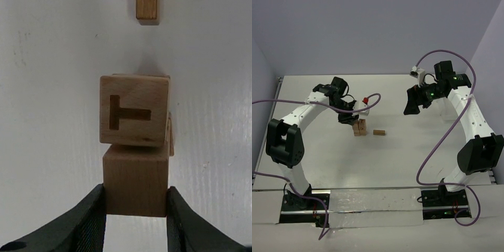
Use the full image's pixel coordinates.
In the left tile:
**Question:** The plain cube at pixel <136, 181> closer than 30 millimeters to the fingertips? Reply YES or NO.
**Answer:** YES

